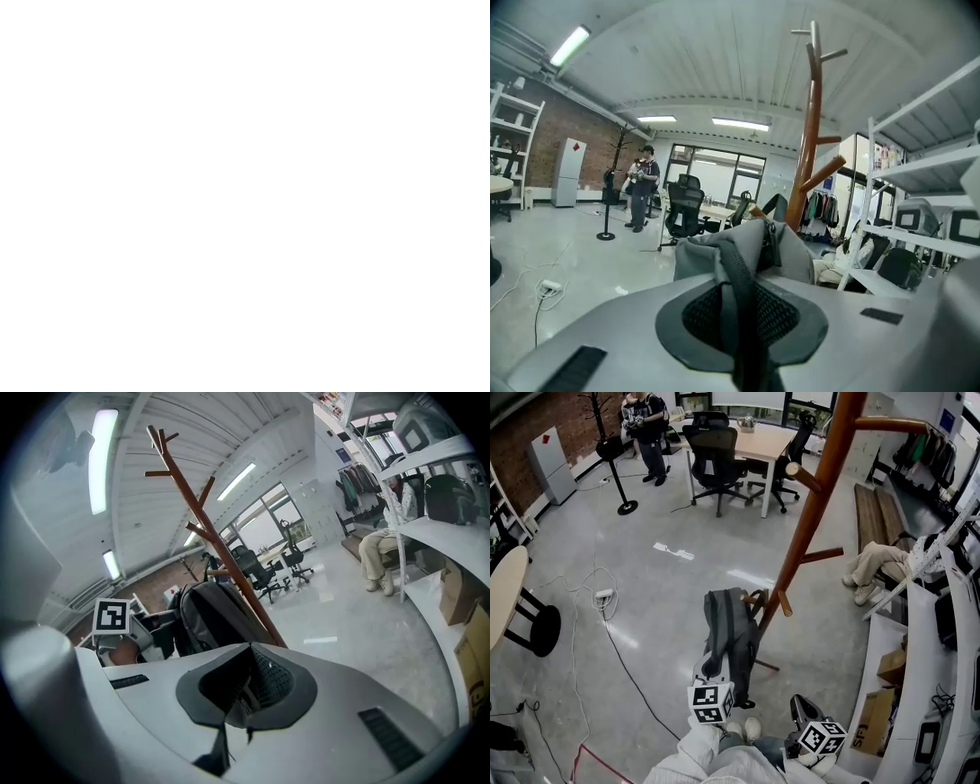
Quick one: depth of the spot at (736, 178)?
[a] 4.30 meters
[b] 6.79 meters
a
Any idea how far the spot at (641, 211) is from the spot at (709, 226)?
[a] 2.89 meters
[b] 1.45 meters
b
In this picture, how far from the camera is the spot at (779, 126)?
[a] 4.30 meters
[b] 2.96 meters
b
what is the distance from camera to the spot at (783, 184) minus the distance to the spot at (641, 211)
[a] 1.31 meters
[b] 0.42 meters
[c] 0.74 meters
a
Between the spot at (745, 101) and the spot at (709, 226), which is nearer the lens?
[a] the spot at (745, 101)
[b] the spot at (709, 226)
b
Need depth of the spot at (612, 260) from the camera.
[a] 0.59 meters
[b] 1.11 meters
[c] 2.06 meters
b
